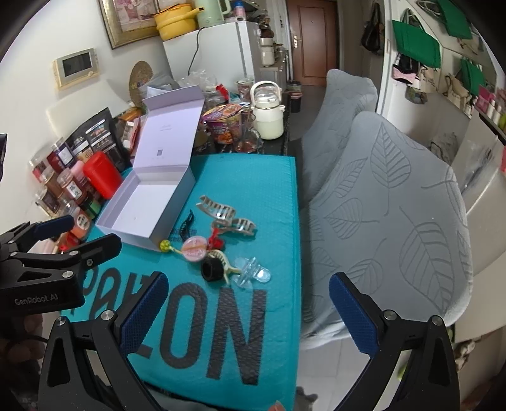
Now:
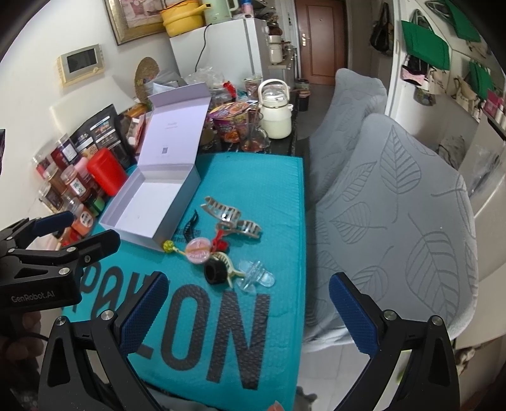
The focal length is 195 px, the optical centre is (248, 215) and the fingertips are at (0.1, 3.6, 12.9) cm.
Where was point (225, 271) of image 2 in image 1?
[222, 268]
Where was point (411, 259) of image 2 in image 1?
[404, 250]
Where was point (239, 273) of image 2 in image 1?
[235, 270]
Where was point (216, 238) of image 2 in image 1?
[212, 236]
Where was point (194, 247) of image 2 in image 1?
[191, 245]
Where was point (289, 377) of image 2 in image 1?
[288, 372]
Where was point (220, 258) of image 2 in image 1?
[216, 255]
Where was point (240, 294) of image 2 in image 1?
[237, 290]
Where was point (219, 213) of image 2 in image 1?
[214, 211]
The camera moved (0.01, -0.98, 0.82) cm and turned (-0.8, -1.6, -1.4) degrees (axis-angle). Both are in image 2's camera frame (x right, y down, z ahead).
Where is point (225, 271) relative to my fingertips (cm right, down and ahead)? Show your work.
Match in image 1: (222, 268)
Lens distortion: small
Corrected for the turn = (222, 268) rotated by (0.8, 1.6, 1.4) degrees = (226, 264)
Shift in y = 264 - 271 = -7 px, too small to triangulate
Estimated depth ~ 32.5 cm
Right of the camera ~ -4.0 cm
Down from the camera ~ 9.6 cm
From the fingertips = (right, down, depth) - fingertips = (-4.0, 9.6, 32.5) - (0.1, 3.6, 12.9) = (-4.1, 6.0, 19.6) cm
Would the fingertips close on that exact spot? no
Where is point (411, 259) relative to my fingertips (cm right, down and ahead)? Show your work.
Match in image 1: (404, 250)
Lens distortion: too large to triangulate
Estimated depth ~ 21.6 cm
Right of the camera ~ 24.9 cm
Down from the camera ~ 6.6 cm
From the fingertips = (right, down, depth) - fingertips = (24.9, 6.6, 21.6) - (0.1, 3.6, 12.9) = (24.8, 3.0, 8.7) cm
Would the fingertips close on that exact spot? no
